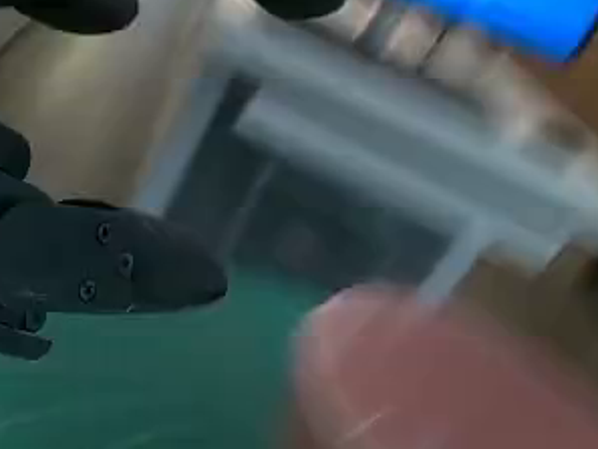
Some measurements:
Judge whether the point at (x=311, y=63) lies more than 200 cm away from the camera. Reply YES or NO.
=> NO
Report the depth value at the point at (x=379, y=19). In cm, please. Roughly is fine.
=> About 123 cm
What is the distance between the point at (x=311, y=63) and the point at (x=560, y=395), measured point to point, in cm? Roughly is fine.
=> About 77 cm
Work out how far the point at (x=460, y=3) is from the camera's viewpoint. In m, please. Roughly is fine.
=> About 1.17 m
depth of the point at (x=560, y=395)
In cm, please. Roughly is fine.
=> About 43 cm
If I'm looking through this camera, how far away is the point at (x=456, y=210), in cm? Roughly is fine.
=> About 120 cm
